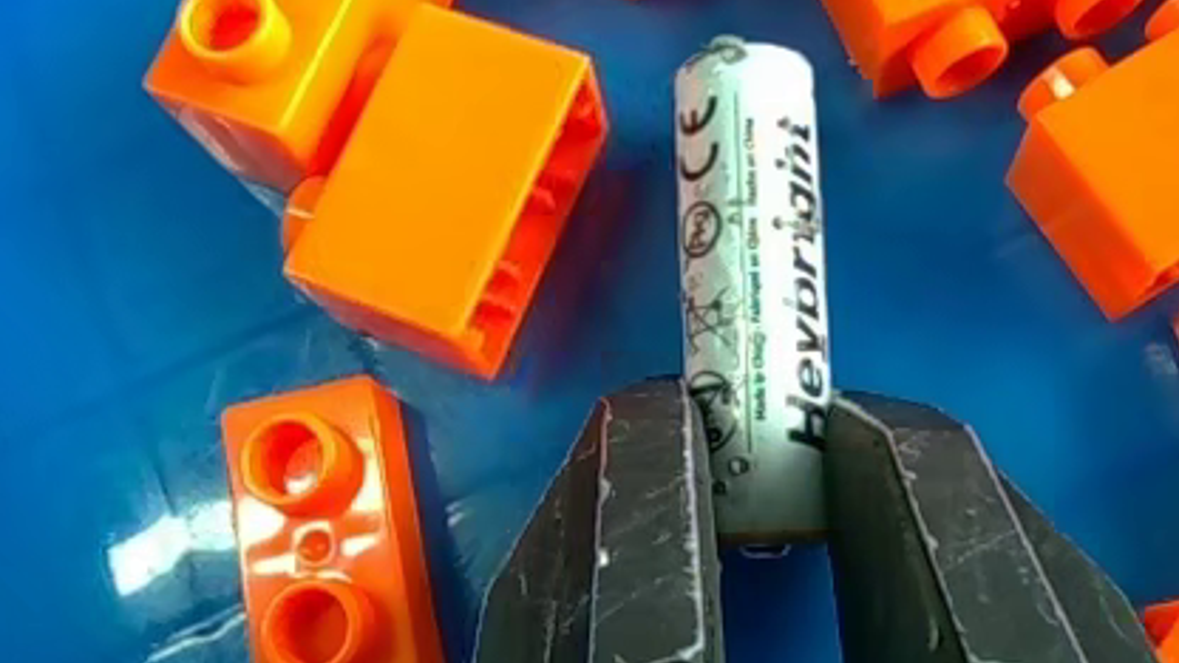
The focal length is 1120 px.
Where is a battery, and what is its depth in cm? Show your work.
Position in the image: (743, 114)
Endpoints: (739, 39), (767, 546)
Size in the image = √((767 − 739)² + (546 − 39)²) = 508 px
True size ≈ 4.7 cm
Depth = focal length × true size ÷ size in the image = 1120 × 4.7 ÷ 508 = 10.4 cm
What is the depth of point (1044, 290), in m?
0.112
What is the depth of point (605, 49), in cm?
12.1
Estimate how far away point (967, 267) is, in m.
0.113
